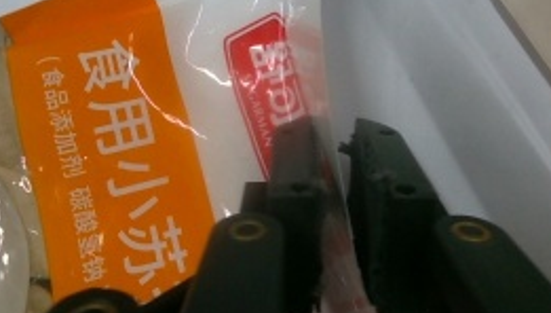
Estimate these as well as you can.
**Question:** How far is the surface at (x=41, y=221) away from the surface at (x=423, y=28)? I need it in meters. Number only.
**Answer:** 0.109

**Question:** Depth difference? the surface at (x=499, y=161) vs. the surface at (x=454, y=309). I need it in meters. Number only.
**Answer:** 0.053

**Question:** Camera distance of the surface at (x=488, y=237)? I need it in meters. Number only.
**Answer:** 0.068

